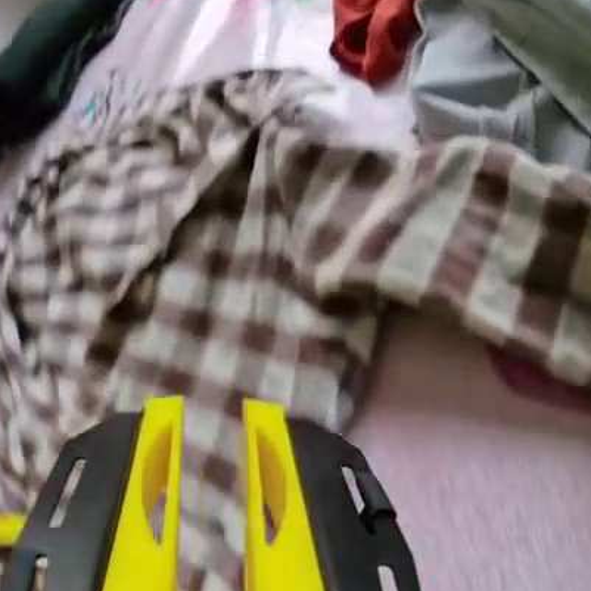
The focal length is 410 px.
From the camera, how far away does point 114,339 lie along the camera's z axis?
14.56 inches

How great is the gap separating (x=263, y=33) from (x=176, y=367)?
43.2 centimetres

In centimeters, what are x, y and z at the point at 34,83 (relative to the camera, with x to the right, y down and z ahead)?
(-49.8, -47.6, 70.1)

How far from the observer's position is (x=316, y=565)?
64mm

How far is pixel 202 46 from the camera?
545mm

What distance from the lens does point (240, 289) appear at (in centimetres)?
31.9

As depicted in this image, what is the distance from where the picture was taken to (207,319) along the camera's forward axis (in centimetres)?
32.7

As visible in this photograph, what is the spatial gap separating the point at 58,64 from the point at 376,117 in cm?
76.8

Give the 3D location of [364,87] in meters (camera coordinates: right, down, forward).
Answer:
(0.069, -0.191, 0.366)

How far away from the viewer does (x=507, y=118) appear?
0.247m

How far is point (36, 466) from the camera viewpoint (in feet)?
1.149

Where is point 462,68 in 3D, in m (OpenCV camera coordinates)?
(0.123, -0.164, 0.272)

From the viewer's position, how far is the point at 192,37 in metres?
0.573

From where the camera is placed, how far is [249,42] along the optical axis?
49.0 centimetres
